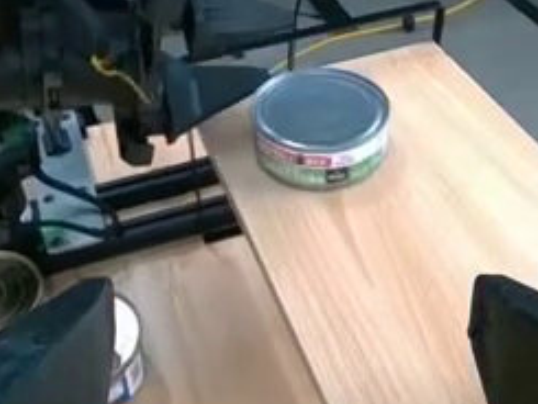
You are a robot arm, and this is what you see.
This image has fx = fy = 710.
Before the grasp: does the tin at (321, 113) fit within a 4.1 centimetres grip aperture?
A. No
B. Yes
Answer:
A
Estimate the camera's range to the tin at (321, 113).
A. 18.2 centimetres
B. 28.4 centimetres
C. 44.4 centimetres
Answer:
C
